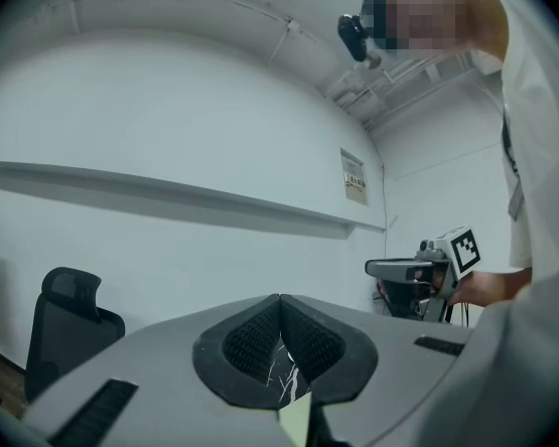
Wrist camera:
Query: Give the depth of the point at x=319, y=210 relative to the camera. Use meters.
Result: approx. 1.048 m
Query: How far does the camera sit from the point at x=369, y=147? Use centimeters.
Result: approx. 174.8 cm
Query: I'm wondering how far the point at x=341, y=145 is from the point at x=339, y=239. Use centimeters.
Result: approx. 93.6 cm
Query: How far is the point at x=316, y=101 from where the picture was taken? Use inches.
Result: approx. 52.5 in
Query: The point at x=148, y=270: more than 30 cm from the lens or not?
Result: yes
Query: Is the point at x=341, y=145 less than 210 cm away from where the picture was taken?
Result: yes
